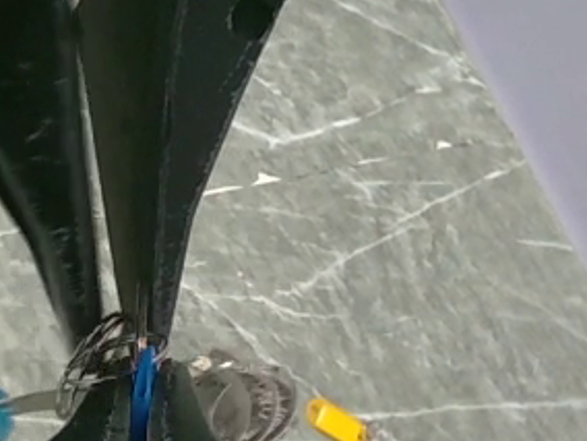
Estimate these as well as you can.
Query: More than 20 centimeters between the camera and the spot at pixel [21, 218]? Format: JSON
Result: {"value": false}
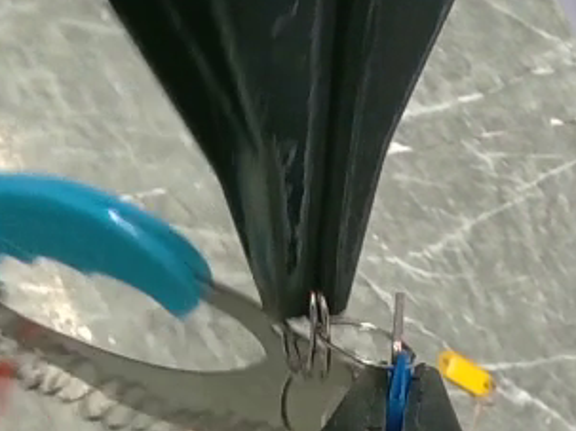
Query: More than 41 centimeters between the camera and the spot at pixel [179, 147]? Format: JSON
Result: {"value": true}
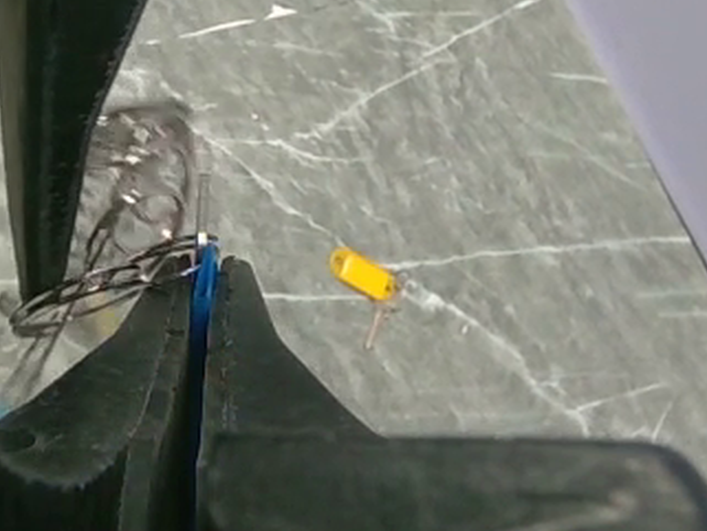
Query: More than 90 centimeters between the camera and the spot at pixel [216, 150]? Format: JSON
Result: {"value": false}
